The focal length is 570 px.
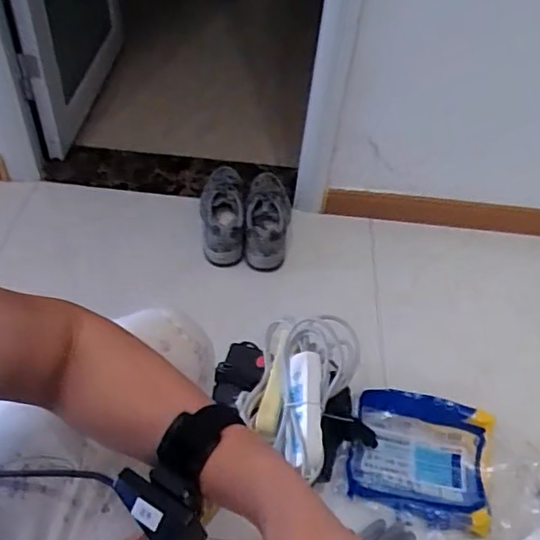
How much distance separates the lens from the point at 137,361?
406mm

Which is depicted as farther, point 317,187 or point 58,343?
point 317,187

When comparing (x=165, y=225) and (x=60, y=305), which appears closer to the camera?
(x=60, y=305)

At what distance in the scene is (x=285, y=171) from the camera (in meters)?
1.481

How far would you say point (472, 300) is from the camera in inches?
50.09

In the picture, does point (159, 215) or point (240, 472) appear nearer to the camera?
point (240, 472)

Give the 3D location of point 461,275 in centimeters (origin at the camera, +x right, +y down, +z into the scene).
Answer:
(44.6, 1.3, 131.8)

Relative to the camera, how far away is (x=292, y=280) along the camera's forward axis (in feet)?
4.173

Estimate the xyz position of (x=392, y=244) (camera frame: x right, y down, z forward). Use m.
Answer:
(0.297, -0.062, 1.377)

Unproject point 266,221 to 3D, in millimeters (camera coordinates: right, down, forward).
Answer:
(-7, -109, 1264)

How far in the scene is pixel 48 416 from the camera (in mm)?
472

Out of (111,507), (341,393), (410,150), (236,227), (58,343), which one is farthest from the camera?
(410,150)

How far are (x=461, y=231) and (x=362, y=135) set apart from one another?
1.134ft

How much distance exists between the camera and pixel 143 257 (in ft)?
4.200

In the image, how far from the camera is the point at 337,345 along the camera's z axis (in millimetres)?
920

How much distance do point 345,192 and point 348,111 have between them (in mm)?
190

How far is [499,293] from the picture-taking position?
127.5cm

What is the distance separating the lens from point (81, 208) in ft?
4.444

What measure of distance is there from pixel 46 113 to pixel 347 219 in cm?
76.5

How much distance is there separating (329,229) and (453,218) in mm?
305

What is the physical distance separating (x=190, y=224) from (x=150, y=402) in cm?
90.7

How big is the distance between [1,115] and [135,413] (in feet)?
3.766

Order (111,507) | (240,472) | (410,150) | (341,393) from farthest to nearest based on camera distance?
(410,150) > (341,393) > (111,507) > (240,472)
